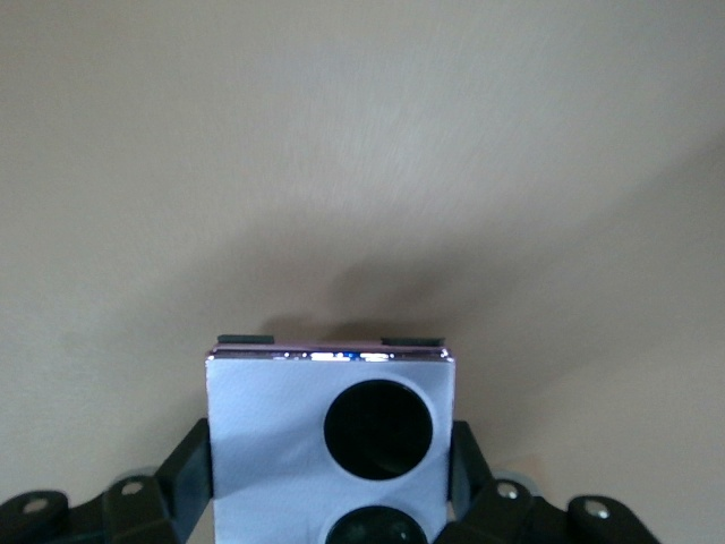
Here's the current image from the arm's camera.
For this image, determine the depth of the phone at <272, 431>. 13.6 centimetres
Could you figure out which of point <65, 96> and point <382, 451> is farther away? point <65, 96>
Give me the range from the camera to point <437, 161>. 17.8 centimetres
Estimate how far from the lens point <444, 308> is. 18.5 centimetres
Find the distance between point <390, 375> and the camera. 13.2 centimetres
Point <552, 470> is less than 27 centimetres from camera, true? yes
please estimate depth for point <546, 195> 17.9 centimetres
